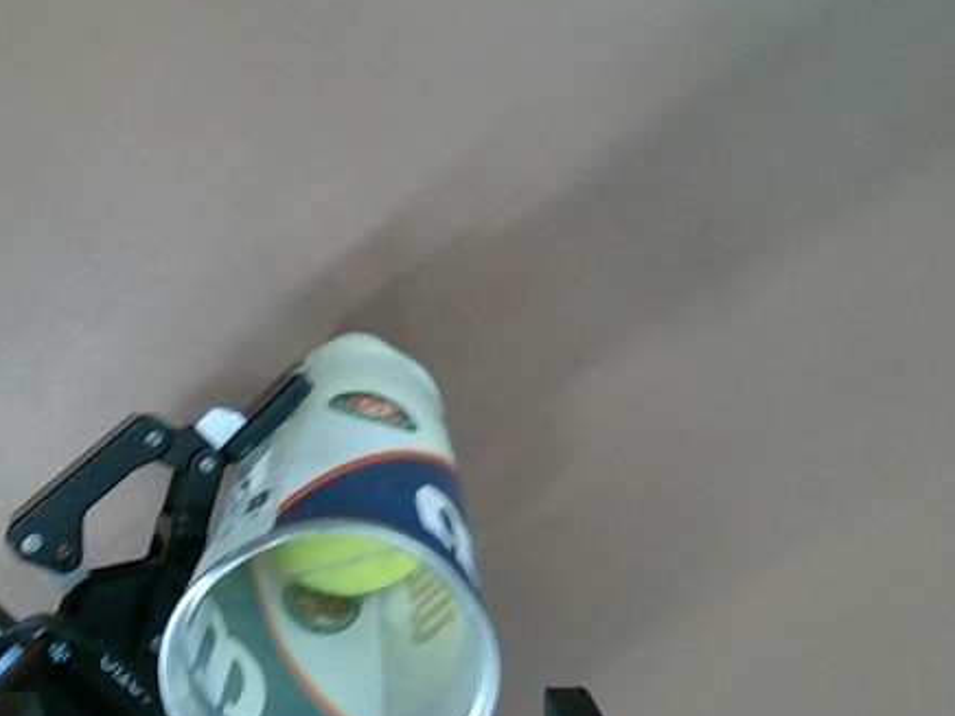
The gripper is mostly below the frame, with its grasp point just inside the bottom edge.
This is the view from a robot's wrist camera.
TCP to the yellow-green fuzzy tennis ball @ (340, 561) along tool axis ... 8 cm
